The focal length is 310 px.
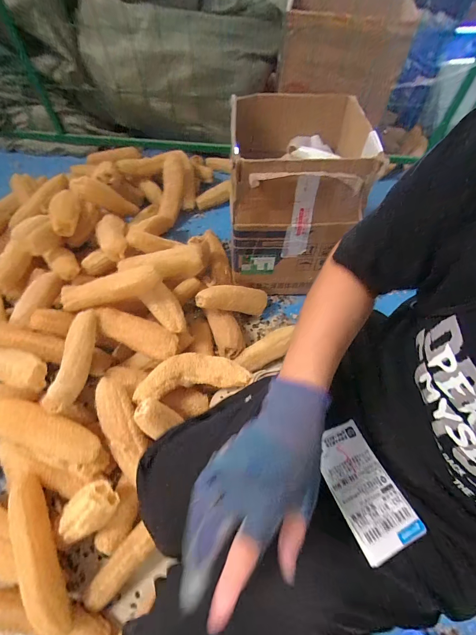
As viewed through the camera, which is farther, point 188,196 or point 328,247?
point 188,196

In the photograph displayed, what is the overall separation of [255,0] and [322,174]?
0.98m

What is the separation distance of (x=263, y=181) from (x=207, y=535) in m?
0.60

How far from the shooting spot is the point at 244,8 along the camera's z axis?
1.09m

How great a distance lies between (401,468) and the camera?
1.207 feet

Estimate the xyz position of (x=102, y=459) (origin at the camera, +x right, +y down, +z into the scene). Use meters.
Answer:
(-0.269, 0.282, 0.612)

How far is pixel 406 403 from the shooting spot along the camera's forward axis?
1.307ft

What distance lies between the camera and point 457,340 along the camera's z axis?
0.791 feet

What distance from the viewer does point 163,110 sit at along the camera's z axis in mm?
1212

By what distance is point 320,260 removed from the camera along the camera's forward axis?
0.83 m

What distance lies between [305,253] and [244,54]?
867mm

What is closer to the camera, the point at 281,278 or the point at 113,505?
the point at 113,505

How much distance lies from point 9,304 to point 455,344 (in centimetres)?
107.1

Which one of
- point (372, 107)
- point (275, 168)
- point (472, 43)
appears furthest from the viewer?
point (472, 43)

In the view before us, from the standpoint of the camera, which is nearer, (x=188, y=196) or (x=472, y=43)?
(x=188, y=196)

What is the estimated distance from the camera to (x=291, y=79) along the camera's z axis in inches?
43.45

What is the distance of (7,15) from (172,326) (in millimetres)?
1241

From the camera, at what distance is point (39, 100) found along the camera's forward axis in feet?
4.42

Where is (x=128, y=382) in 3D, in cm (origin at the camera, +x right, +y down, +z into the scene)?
(-25.0, 14.9, 69.9)

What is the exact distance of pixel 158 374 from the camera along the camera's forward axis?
67.7 centimetres

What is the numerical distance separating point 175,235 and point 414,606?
1059 millimetres

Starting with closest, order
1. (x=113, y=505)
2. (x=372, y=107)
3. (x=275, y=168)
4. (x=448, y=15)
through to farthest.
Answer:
(x=113, y=505) → (x=275, y=168) → (x=372, y=107) → (x=448, y=15)

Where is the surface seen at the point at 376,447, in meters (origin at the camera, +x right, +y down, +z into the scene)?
(0.175, 0.164, 0.389)
